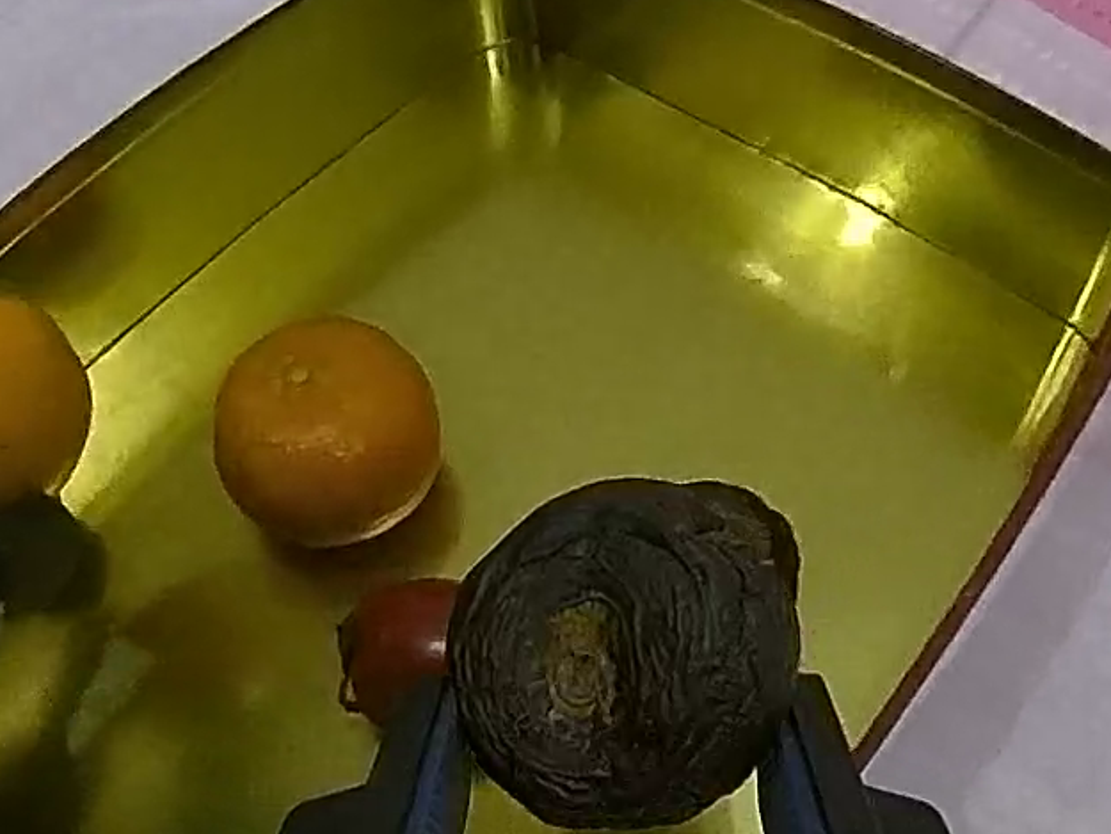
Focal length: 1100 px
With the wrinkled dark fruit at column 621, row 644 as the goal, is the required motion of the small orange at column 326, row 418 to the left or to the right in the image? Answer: right
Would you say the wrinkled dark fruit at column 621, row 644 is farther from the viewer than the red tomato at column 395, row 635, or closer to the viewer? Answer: closer
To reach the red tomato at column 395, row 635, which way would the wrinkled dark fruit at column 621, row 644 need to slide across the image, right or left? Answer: left
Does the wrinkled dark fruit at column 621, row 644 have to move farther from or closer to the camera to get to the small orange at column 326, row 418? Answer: farther
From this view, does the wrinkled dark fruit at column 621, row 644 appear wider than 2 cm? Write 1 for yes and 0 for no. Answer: 1
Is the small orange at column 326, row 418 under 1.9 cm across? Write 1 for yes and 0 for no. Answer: 0
